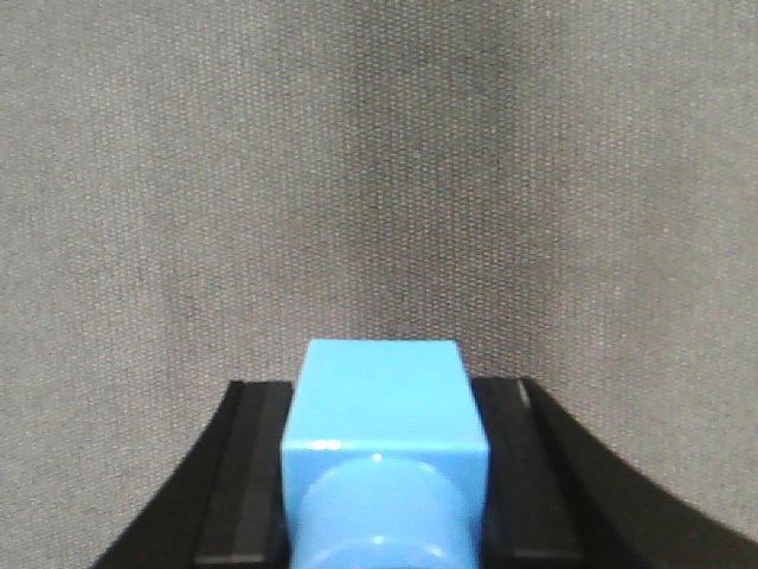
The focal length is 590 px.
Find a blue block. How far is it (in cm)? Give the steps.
Location: (385, 449)
Edges: (282, 454), (488, 454)
Apparent size = 488 − 282 = 206 px
Physical size ≈ 2.9 cm
Distance = focal length × physical size ÷ apparent size = 590 × 2.9 ÷ 206 = 8.3 cm
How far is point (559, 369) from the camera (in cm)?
19.7
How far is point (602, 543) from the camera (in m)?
0.069
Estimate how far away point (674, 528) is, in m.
0.068
